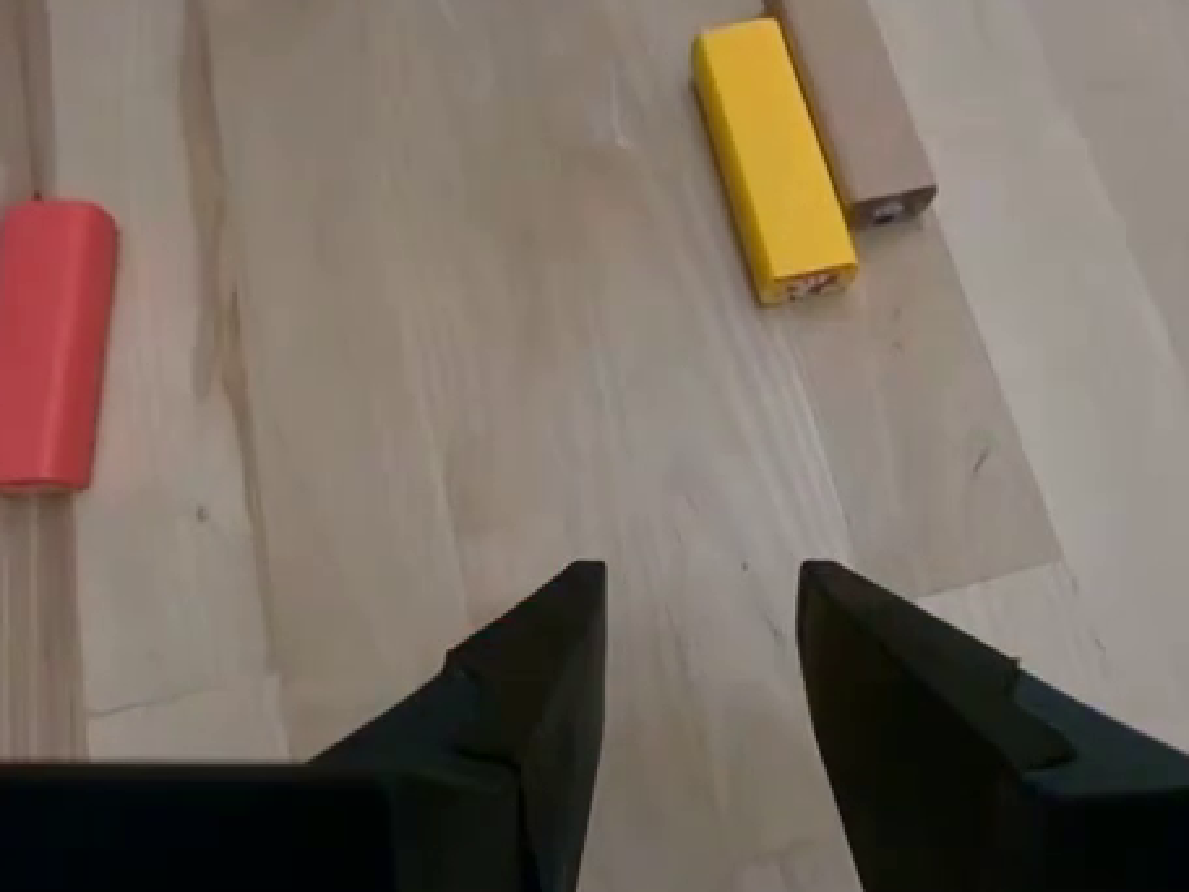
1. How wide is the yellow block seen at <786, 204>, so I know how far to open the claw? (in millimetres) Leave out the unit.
25
